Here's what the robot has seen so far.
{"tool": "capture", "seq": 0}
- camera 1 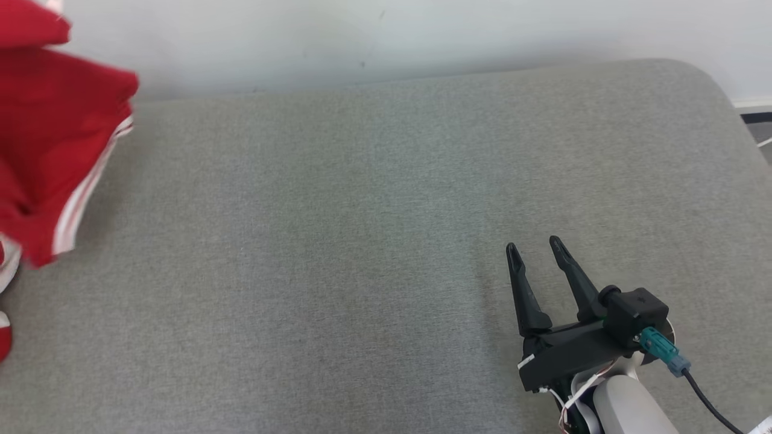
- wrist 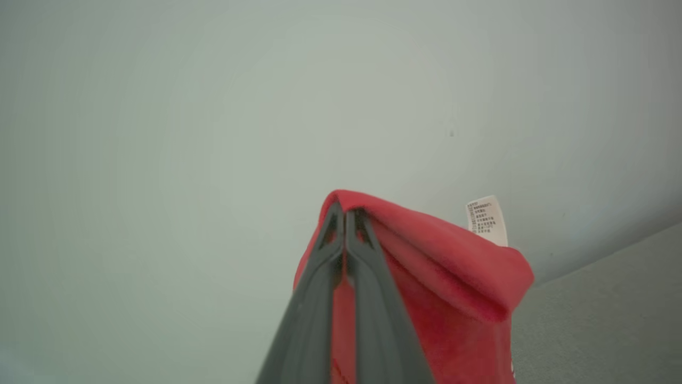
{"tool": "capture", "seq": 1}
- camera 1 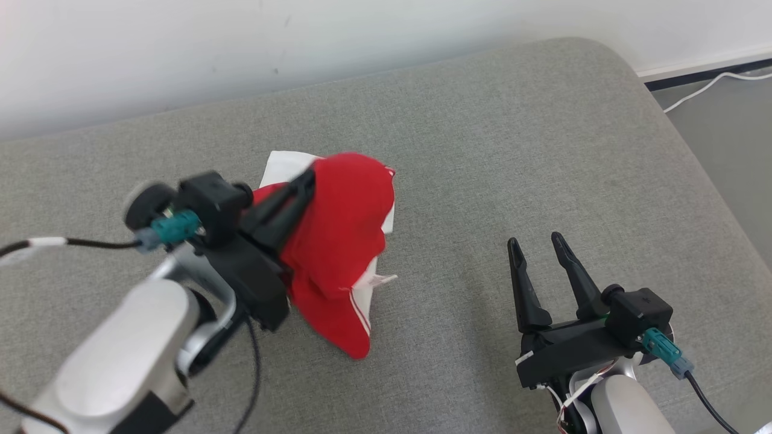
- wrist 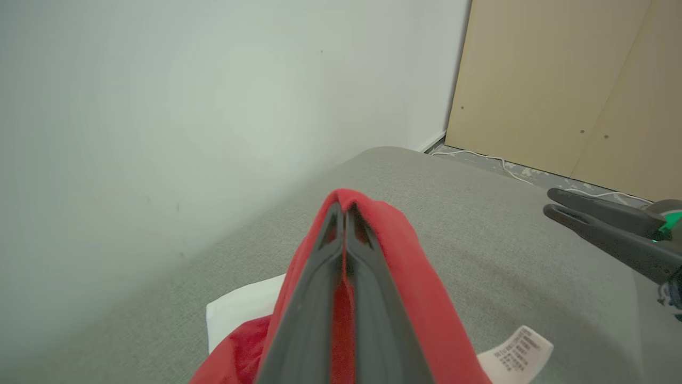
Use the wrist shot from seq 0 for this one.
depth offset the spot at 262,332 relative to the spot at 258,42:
13.6 centimetres
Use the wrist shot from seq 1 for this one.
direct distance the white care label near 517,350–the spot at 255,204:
49.8 centimetres
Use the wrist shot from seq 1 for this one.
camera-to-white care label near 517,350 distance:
23.6 centimetres
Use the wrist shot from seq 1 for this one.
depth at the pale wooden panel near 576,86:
93.4 centimetres
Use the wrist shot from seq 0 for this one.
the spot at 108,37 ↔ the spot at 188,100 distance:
13.6 centimetres
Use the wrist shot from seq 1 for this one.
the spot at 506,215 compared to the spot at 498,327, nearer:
The spot at 498,327
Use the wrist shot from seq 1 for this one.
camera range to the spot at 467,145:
131.9 centimetres
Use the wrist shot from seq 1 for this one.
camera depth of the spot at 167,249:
44.5 centimetres
